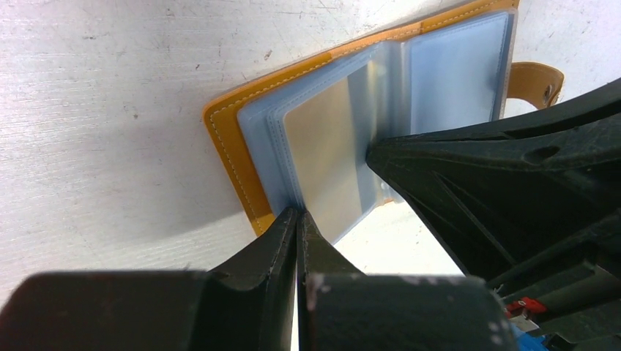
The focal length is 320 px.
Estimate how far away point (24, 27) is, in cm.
8.5
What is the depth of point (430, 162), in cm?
13.7
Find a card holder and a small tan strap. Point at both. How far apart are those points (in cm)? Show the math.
Card holder: at (371, 98), depth: about 14.8 cm
Small tan strap: at (535, 80), depth: about 16.5 cm
Offset in the image plane: about 9.1 cm
Depth offset = 16.5 - 14.8 = 1.7 cm
Total distance = sqrt(offset in the image plane^2 + depth offset^2) = sqrt(9.1^2 + 1.7^2) = 9.3 cm
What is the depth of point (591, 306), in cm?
9.9
